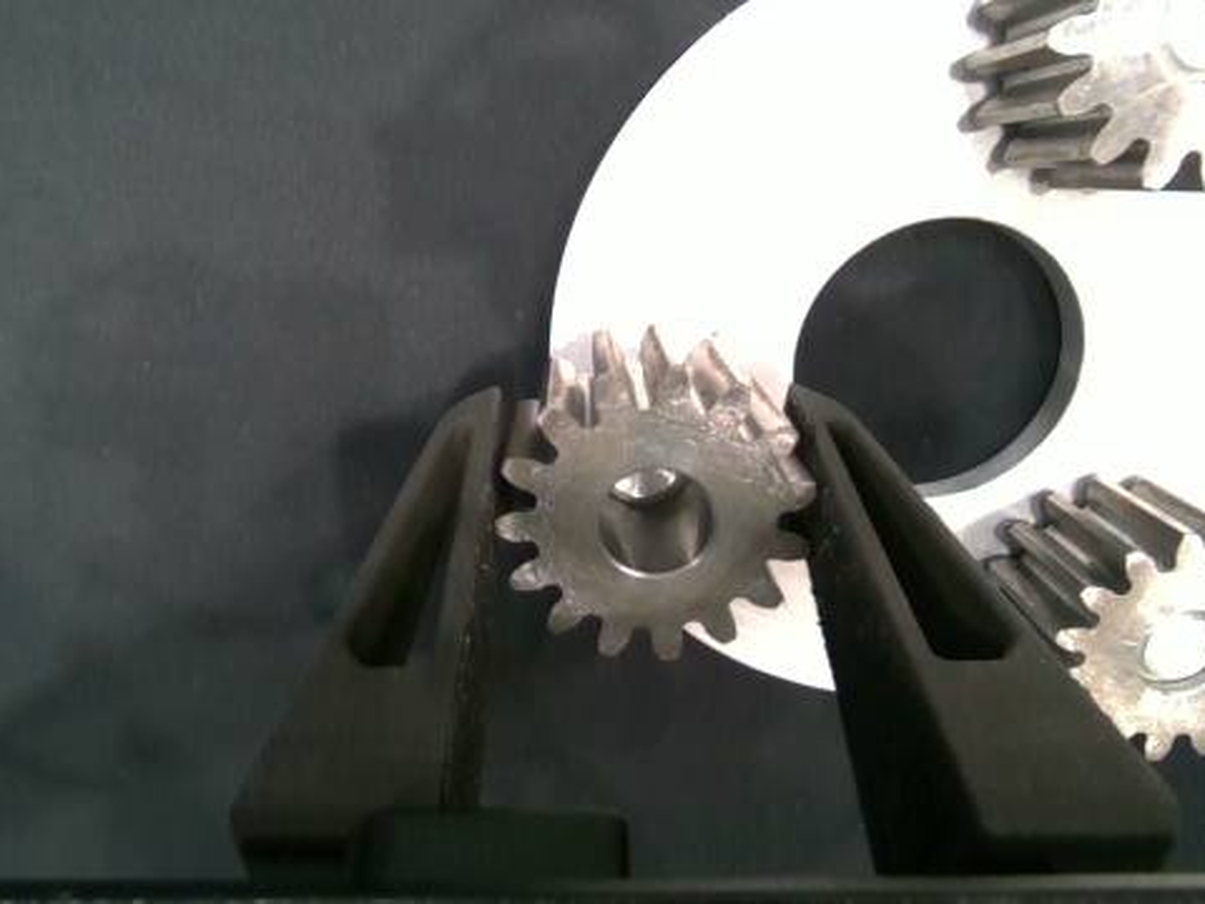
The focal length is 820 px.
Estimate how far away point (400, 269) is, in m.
0.149
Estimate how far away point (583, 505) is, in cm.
10.4
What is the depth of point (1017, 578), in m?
0.145
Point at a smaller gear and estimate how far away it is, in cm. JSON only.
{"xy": [1166, 598], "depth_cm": 12.2}
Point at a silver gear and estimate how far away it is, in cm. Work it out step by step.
Location: (646, 435)
Edges: (602, 622), (724, 358)
Size in the image = √((724 − 602)² + (622 − 358)²) = 291 px
Real size ≈ 3.9 cm
Depth = focal length × real size ÷ size in the image = 820 × 3.9 ÷ 291 = 11.0 cm
